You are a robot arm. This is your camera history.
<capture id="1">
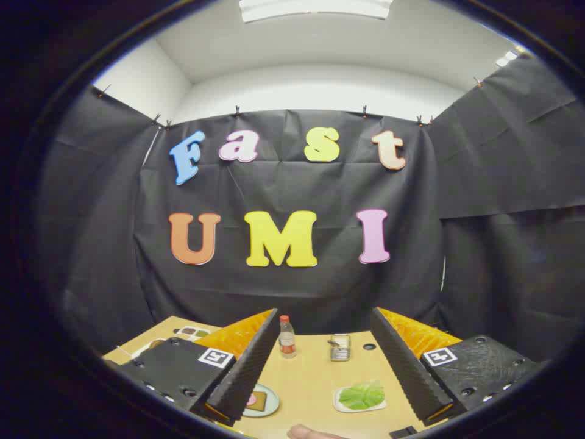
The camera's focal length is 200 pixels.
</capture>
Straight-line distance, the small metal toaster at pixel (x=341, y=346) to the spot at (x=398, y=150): 1225 millimeters.
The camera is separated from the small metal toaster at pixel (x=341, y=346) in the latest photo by 578 millimeters.
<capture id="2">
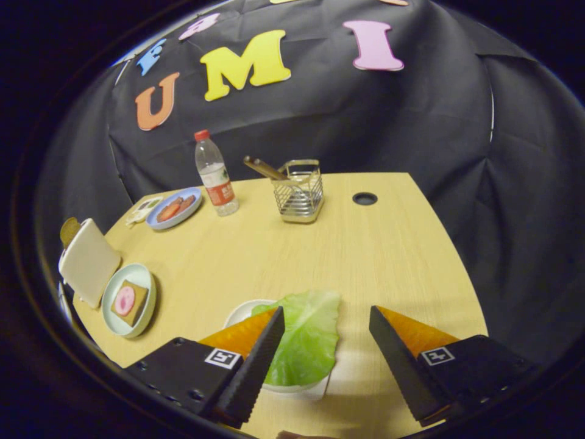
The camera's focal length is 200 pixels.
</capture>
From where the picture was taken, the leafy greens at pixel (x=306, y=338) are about 168 millimeters away.
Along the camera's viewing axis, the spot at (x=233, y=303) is 248 millimeters out.
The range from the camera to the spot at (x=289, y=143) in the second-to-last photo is 1056 millimeters.
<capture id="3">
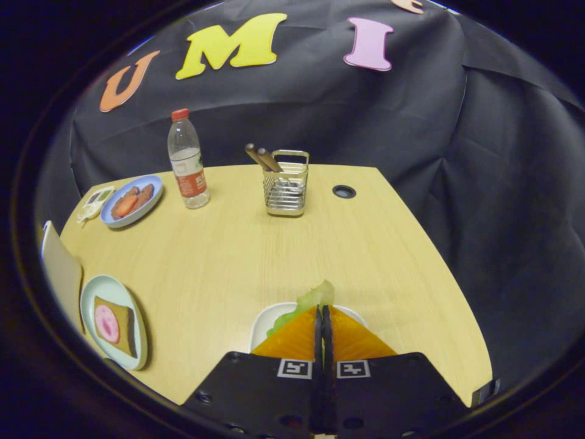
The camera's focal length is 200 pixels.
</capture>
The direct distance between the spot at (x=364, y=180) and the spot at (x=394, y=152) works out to 305 millimeters.
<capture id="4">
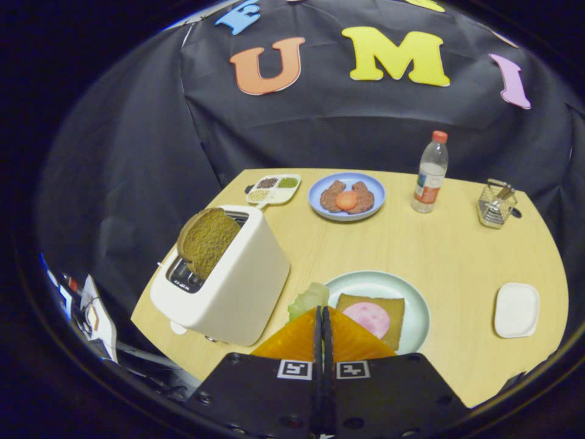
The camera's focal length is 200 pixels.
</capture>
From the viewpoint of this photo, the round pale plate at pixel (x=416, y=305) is 242 millimeters away.
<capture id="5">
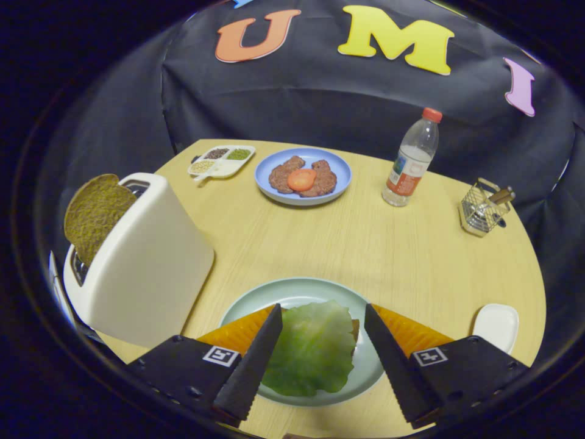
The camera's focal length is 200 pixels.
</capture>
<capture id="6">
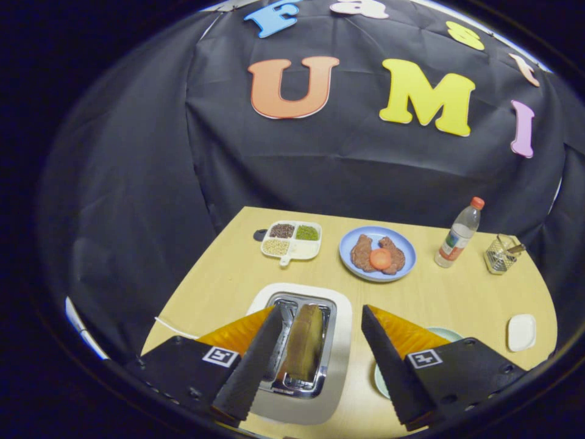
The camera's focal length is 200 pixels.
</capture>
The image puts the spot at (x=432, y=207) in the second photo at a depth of 639 millimeters.
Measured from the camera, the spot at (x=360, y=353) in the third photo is 71 millimeters away.
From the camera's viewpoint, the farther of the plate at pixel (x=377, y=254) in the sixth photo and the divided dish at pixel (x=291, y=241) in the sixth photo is the divided dish.
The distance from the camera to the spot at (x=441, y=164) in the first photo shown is 846 millimeters.
